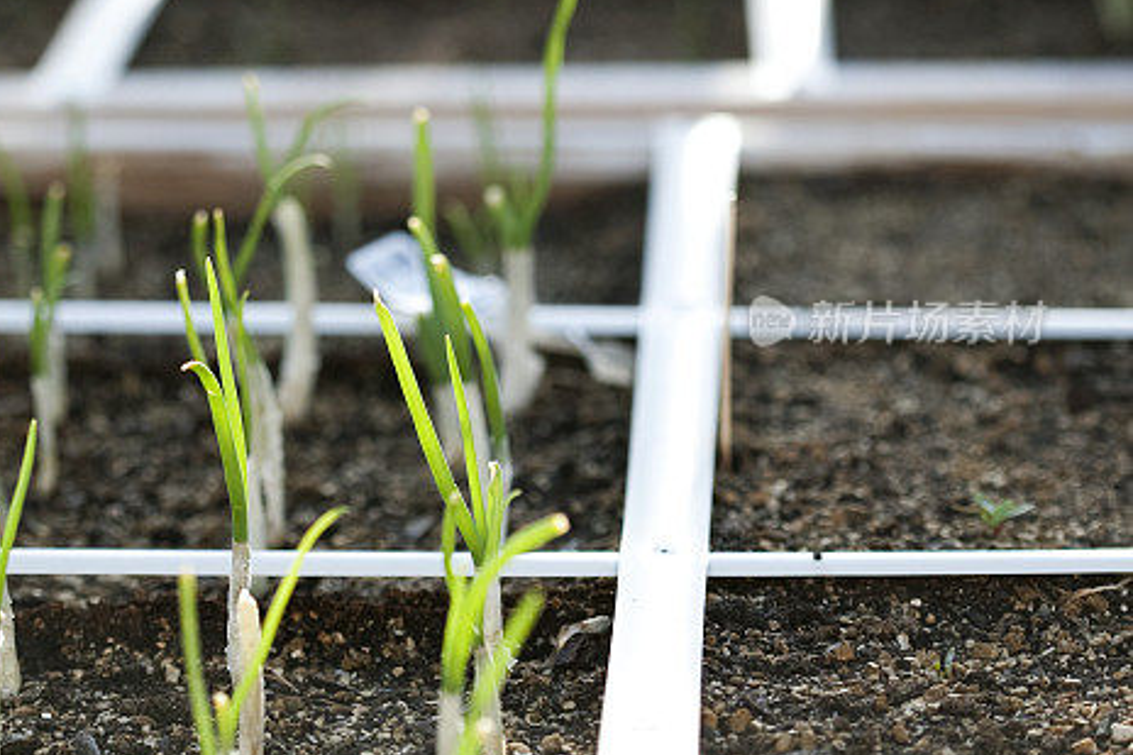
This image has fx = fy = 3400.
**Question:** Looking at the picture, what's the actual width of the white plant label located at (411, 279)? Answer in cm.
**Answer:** 2.9 cm

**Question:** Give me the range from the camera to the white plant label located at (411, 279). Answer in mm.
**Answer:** 1315 mm

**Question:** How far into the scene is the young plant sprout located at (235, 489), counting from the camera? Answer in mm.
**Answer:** 1201 mm

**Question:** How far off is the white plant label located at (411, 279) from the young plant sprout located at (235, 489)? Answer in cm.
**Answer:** 15.0 cm

